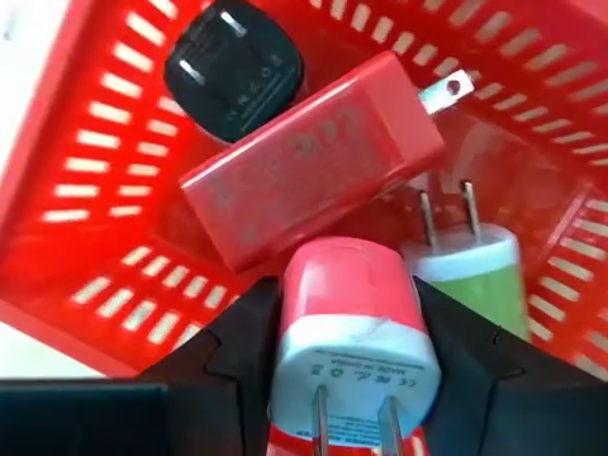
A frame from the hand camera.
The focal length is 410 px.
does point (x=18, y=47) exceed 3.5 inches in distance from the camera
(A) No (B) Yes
(B)
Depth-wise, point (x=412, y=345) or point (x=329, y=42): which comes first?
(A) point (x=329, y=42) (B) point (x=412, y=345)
(B)
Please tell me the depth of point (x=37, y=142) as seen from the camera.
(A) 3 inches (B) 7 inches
(A)
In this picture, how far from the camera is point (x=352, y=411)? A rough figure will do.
3 inches
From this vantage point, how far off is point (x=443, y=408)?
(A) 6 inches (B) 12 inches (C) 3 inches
(C)
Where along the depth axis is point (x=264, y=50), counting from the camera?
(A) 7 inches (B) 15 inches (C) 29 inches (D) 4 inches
(D)
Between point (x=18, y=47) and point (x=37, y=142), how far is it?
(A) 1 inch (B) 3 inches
(B)
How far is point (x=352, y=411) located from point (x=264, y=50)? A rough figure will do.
3 inches
